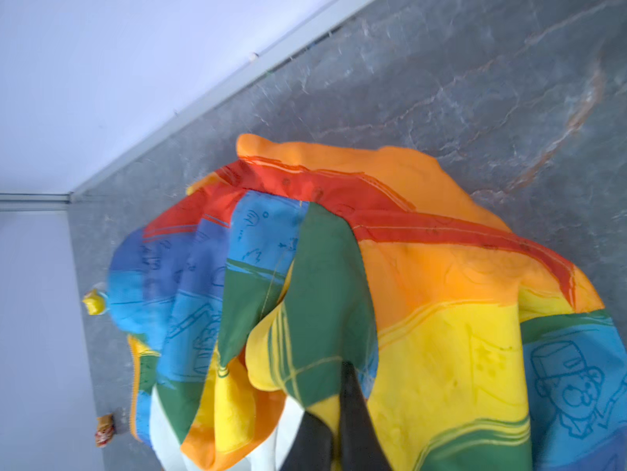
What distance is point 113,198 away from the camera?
0.50m

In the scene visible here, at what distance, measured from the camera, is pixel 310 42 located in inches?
9.22

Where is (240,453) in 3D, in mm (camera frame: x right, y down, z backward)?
(-38, 107, -146)

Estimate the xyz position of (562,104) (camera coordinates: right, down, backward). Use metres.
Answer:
(0.145, -0.071, -0.139)

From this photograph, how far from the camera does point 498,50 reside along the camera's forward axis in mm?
154

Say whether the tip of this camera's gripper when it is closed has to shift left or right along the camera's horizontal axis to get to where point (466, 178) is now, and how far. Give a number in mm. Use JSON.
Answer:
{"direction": "right", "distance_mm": 99}

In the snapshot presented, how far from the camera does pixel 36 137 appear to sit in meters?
0.41

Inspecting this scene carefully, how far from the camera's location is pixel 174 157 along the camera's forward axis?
37.5 cm

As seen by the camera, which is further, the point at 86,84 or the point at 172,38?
the point at 86,84

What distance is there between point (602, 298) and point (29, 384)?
94.6cm

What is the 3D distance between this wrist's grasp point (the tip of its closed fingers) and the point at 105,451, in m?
0.82

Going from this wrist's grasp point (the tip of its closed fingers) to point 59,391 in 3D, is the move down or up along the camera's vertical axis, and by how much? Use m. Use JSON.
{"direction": "down", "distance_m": 0.283}

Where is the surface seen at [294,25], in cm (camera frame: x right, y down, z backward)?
(-1.9, -19.7, -25.9)

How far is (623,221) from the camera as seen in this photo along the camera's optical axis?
130 mm

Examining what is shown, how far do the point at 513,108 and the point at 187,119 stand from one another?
0.36 metres

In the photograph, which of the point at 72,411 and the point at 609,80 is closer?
the point at 609,80

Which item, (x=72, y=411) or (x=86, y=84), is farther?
(x=72, y=411)

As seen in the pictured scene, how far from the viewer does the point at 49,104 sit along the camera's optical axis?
13.44 inches

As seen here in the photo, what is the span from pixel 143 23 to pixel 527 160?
330mm

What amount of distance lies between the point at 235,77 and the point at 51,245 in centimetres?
68.0

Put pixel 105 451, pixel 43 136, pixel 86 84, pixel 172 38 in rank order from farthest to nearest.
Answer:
pixel 105 451 > pixel 43 136 > pixel 86 84 > pixel 172 38

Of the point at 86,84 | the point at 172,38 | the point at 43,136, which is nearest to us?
the point at 172,38

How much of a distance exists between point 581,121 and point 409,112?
0.10m

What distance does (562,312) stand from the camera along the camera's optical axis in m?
0.13

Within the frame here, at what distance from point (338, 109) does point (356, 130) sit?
25 millimetres

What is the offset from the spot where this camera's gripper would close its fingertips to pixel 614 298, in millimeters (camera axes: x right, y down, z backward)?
(163, -14, -40)

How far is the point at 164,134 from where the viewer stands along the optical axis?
0.39 metres
